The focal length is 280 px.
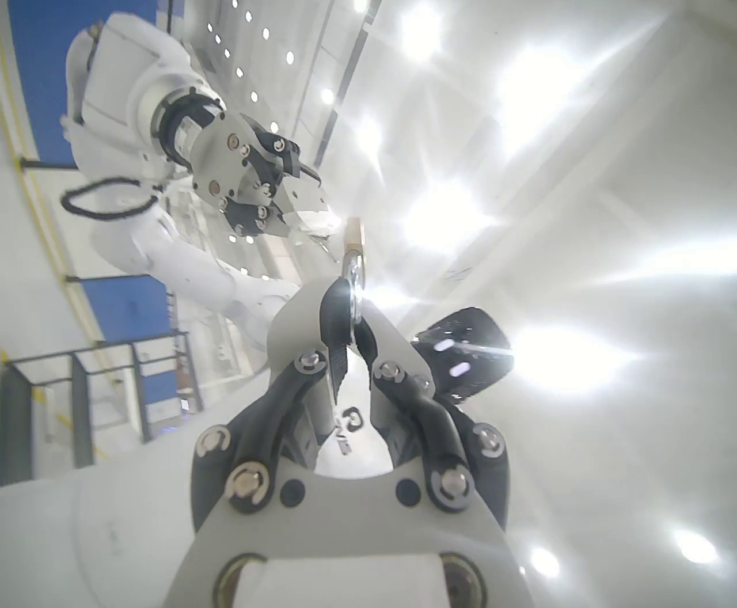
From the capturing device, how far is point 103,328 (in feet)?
12.629

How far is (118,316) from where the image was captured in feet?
12.479

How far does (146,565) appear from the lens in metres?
0.272

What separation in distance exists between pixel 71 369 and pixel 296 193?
2.405 metres

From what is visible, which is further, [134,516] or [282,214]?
[134,516]

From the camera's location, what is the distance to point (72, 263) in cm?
289.6

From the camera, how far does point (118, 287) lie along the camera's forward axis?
11.183 feet

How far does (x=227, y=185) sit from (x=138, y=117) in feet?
0.349

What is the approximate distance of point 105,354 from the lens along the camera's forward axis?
398.1 centimetres

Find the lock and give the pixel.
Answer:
[354,235]

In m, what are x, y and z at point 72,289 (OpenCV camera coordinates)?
(-3.506, -0.160, 3.160)

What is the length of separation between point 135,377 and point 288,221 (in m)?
2.470

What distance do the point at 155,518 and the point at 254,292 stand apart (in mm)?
359

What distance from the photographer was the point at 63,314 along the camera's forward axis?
290.1cm

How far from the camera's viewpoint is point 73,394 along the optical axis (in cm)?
162.3

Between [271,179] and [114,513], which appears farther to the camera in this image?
[114,513]

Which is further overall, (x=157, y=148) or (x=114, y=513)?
(x=114, y=513)

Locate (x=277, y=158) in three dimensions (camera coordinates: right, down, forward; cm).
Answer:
(-6.1, -11.1, 20.8)
